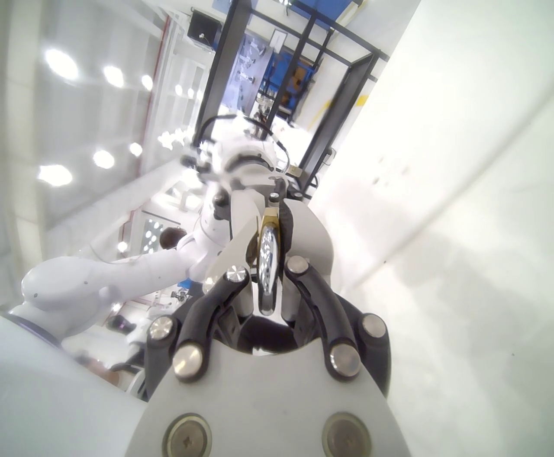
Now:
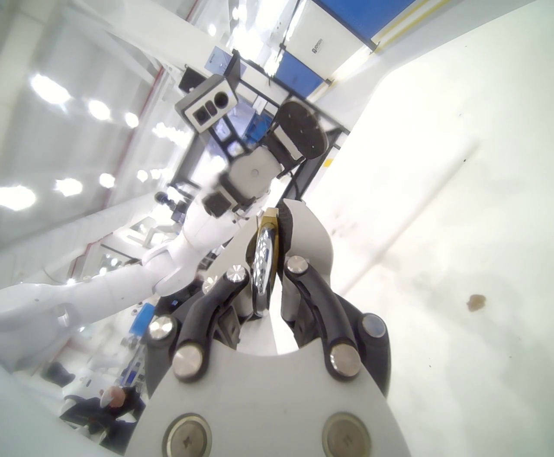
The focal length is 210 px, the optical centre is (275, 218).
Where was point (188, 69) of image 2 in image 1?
[194, 12]
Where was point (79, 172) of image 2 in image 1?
[108, 143]
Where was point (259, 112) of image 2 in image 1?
[277, 50]
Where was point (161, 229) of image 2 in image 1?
[192, 191]
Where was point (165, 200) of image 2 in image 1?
[191, 163]
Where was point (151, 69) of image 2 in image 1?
[157, 22]
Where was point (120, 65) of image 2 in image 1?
[125, 23]
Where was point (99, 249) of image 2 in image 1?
[141, 215]
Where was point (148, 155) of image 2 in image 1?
[169, 118]
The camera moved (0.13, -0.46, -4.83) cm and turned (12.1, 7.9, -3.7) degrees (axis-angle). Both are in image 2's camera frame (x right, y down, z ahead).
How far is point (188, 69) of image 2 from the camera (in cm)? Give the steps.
In image 1: (194, 12)
Lens distortion: too large to triangulate
Depth by eye ~ 342.4 cm
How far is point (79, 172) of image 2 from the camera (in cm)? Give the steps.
In image 1: (108, 143)
Lens distortion: too large to triangulate
Depth by eye ~ 369.0 cm
